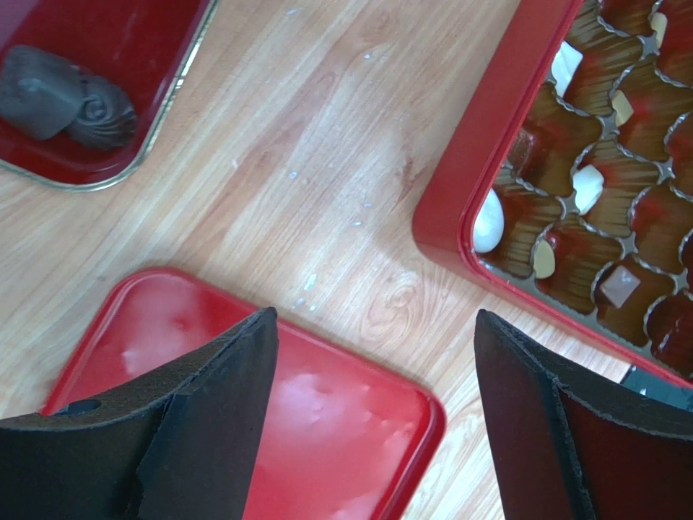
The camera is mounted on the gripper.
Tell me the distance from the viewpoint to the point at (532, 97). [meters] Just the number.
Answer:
0.192
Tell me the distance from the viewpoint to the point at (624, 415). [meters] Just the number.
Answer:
0.067
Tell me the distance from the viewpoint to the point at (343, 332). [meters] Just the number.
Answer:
0.249
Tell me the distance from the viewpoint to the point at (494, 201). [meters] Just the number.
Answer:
0.222
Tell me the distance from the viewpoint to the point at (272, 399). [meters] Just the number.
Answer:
0.244
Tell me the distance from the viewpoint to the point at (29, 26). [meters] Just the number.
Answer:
0.197
